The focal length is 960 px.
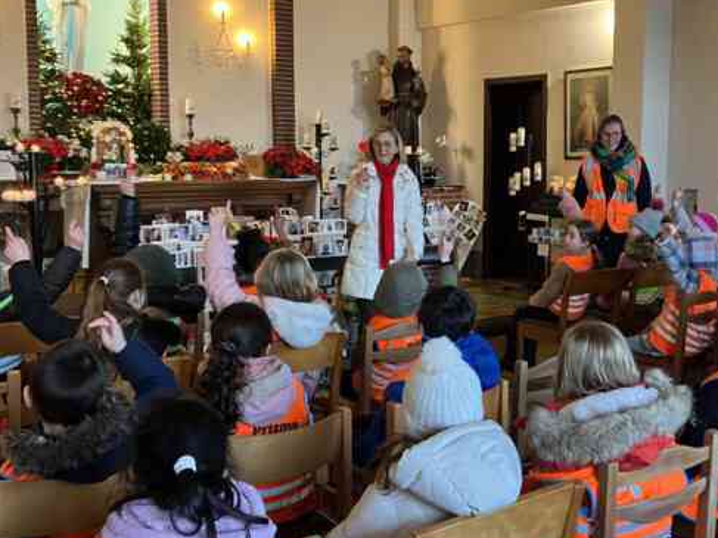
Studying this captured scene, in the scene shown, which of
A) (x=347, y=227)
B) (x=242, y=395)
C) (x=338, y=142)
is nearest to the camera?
(x=242, y=395)

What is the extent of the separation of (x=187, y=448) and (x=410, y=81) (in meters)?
9.92

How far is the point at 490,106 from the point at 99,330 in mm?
8944

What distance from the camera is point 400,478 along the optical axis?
6.73ft

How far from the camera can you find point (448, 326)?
10.00 ft

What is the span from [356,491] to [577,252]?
263cm

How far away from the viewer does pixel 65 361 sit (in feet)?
7.06

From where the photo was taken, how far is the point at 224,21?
11.0m

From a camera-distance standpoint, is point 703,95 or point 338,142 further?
point 338,142

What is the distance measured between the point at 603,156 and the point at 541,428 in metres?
3.97

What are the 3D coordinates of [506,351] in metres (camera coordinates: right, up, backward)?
(0.93, -0.52, -6.07)

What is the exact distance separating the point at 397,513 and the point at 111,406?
69 centimetres

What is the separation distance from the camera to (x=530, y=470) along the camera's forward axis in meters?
2.55

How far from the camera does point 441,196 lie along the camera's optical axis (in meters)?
10.9

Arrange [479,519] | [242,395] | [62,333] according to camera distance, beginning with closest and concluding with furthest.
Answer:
[479,519], [242,395], [62,333]

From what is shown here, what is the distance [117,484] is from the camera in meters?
2.17

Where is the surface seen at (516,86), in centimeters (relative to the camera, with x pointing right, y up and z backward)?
(180, 209, -1088)

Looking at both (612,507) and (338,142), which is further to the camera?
(338,142)

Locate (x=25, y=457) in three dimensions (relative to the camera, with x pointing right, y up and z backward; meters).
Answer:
(-0.72, -0.41, -2.12)

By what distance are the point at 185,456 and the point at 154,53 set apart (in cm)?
951

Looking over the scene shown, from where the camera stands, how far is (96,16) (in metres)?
11.3

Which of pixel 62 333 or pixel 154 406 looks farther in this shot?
pixel 62 333

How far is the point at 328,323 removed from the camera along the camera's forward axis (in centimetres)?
357
